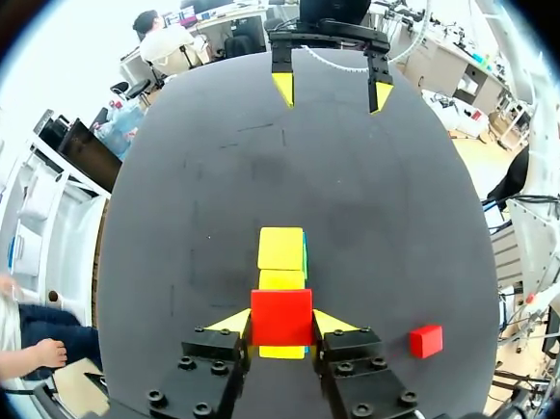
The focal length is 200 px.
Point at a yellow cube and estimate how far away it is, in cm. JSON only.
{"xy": [281, 245], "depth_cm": 14.5}
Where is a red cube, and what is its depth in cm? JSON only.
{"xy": [281, 313], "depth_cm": 10.2}
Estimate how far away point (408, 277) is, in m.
0.21
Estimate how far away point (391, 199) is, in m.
0.24
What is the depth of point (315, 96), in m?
0.32
